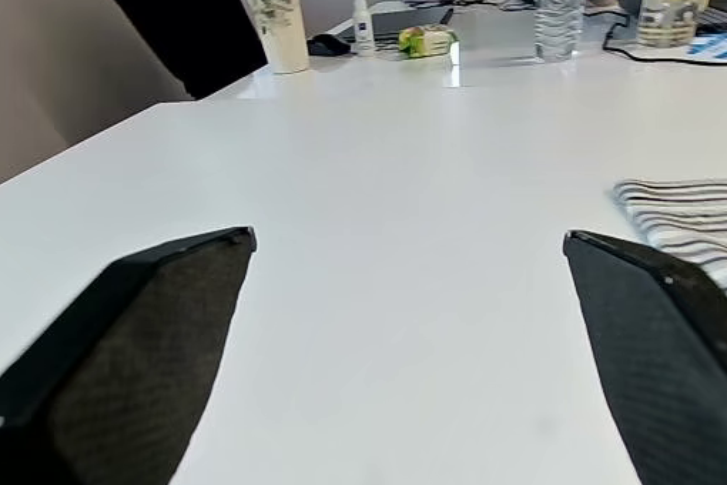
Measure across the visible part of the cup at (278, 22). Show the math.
Actual span ~ 7.9 cm
Endpoints: (255, 26), (302, 19)
Apparent span = sqrt((302 - 255)**2 + (26 - 19)**2) = 48 px
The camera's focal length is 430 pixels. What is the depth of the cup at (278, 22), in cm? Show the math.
Depth = focal length * actual span / apparent span = 430 * 7.9 / 48 = 70.8 cm
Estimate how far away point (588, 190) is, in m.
0.34
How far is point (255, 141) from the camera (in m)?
0.52
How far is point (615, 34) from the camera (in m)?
0.74
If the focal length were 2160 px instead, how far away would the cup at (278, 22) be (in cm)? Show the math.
Depth = focal length * actual span / apparent span = 2160 * 7.9 / 48 = 355.5 cm
